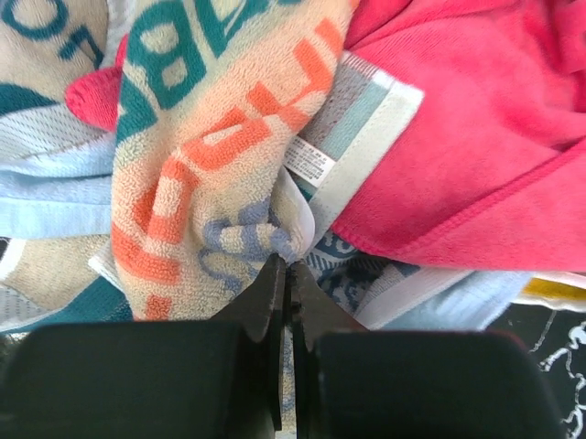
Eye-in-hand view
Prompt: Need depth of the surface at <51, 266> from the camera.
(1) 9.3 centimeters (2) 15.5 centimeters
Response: 2

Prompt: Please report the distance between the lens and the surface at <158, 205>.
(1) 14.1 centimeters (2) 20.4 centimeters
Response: 1

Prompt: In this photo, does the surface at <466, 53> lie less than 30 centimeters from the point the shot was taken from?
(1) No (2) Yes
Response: 2

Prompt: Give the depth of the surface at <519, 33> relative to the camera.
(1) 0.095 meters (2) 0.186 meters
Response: 2

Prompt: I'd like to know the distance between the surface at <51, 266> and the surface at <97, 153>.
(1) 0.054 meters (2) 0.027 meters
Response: 1

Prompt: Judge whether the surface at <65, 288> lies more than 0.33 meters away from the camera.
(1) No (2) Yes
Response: 1

